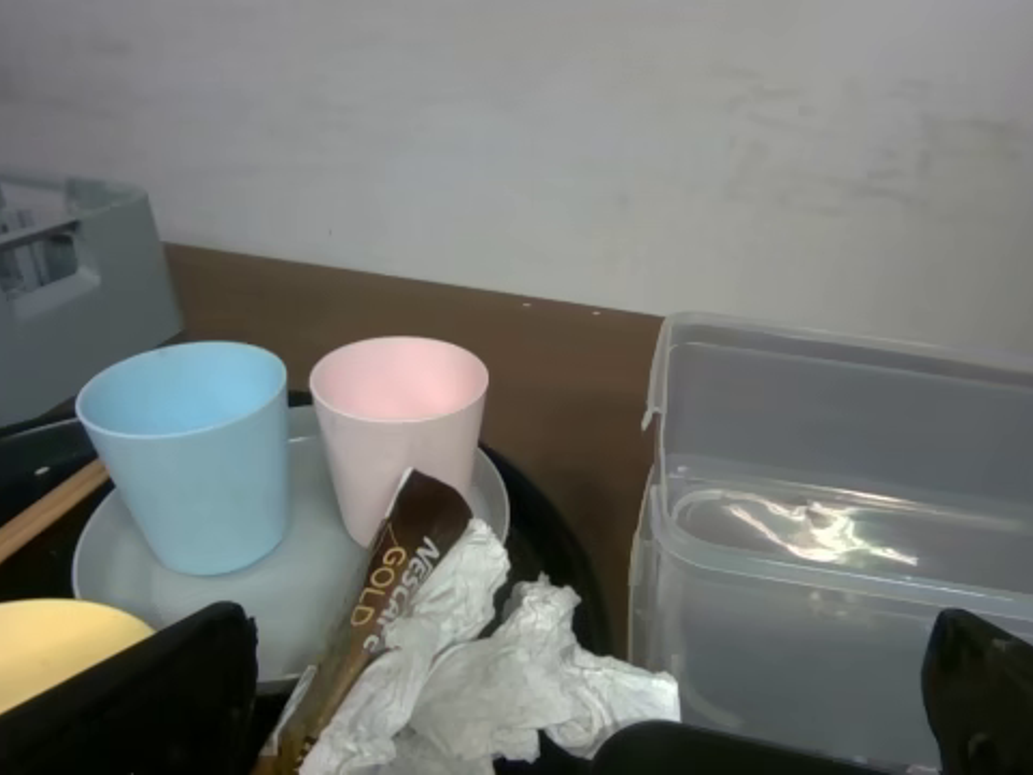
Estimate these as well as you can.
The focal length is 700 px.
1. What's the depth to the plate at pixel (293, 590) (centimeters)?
~30.7 centimeters.
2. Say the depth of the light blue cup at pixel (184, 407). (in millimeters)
~313 millimeters.
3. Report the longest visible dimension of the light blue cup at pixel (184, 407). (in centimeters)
~9.9 centimeters.
